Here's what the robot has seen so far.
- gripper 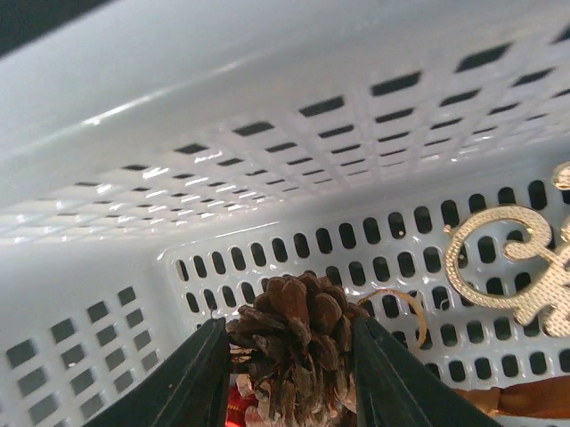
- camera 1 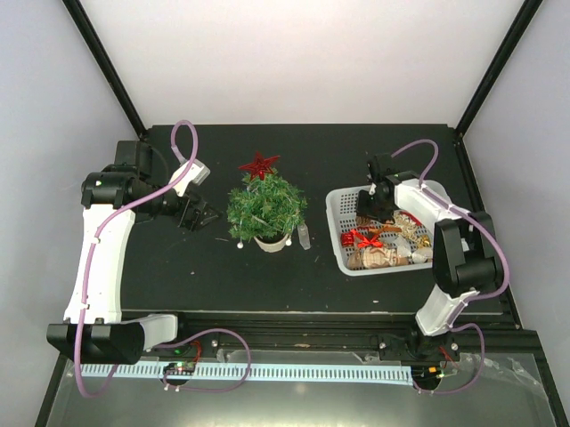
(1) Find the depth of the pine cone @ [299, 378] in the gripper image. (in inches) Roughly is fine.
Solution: 4 inches
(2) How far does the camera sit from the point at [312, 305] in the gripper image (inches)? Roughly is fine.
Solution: 4 inches
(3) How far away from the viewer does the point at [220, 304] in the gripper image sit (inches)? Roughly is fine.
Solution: 6 inches
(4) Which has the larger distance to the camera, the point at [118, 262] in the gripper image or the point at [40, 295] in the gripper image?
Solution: the point at [118, 262] in the gripper image
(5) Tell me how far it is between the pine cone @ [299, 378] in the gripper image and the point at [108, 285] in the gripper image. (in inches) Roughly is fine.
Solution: 4 inches
